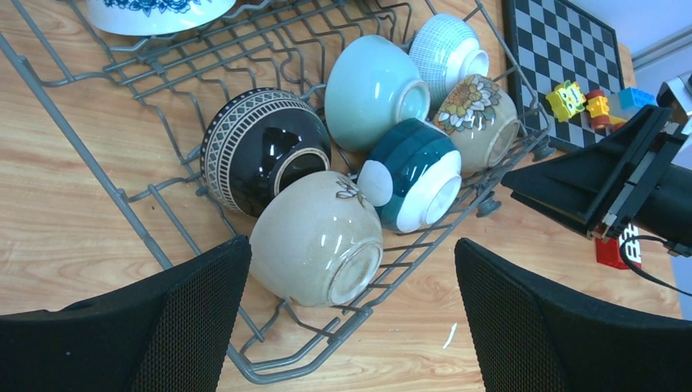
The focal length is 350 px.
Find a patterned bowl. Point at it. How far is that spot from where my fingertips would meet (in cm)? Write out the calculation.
Where the fingertips would meet: pixel (350, 243), depth ≈ 14.9 cm
Patterned bowl: pixel (143, 18), depth ≈ 25.4 cm
Ahead = object depth - fingertip depth = 25.4 - 14.9 = 10.5 cm
Right of the fingertips ≈ -15.2 cm
Down from the fingertips ≈ -15.1 cm
Total distance = √(ahead² + right² + down²) = √(10.5² + (-15.2)² + (-15.1)²) = 23.9 cm
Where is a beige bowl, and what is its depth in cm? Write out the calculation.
Position in the image: (316, 237)
Opposite edges: (272, 291), (364, 198)
Size in pixels = √((364 - 272)² + (291 - 198)²) = 131 px
Actual size ≈ 9.9 cm
Distance from the camera = focal length · actual size / size in pixels = 350 · 9.9 / 131 = 26.5 cm
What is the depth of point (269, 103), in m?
0.263
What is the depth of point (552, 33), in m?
0.610
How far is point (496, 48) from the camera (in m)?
0.563
